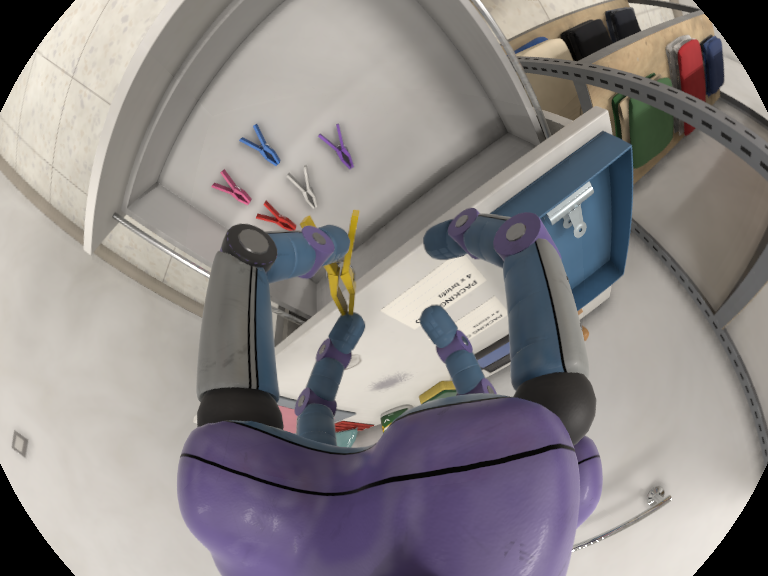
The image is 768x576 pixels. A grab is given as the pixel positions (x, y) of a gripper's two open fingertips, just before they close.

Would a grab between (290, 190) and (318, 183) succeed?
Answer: Yes

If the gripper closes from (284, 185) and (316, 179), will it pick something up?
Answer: Yes

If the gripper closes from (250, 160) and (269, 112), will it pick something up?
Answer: Yes

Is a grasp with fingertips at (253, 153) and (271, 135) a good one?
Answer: Yes

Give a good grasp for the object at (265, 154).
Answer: [[254, 156], [273, 137]]

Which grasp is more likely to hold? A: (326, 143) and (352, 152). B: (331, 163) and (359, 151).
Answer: B

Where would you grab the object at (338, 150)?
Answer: [[327, 154], [352, 141]]

